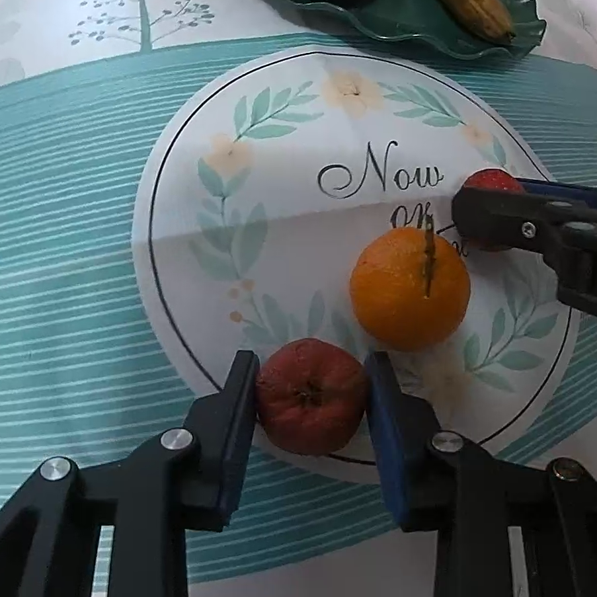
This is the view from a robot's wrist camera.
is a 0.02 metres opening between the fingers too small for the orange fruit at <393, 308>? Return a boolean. true
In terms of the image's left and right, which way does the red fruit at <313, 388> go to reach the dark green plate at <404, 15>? right
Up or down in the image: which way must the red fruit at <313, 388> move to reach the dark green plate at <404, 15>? up
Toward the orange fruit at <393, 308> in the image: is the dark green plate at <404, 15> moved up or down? down
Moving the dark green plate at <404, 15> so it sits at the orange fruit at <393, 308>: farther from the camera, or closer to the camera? closer
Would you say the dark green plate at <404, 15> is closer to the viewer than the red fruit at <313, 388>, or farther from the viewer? farther
